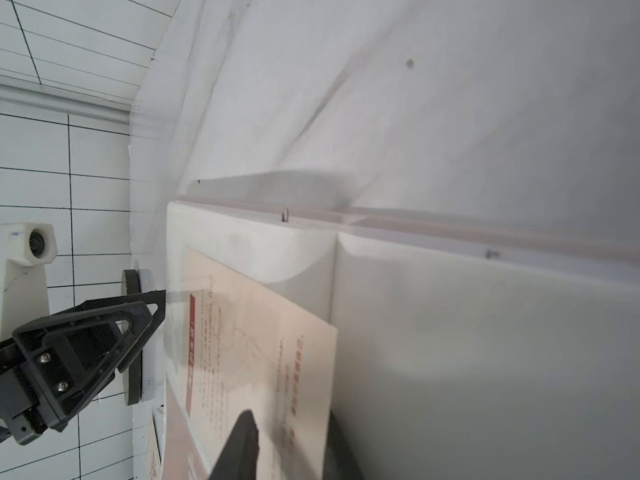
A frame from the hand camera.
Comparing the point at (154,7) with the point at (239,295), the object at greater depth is the point at (154,7).
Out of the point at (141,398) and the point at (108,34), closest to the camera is the point at (108,34).
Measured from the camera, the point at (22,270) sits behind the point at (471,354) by 14 cm.
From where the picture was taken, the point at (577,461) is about 6 cm away.
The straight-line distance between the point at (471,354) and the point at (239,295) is 8 cm.
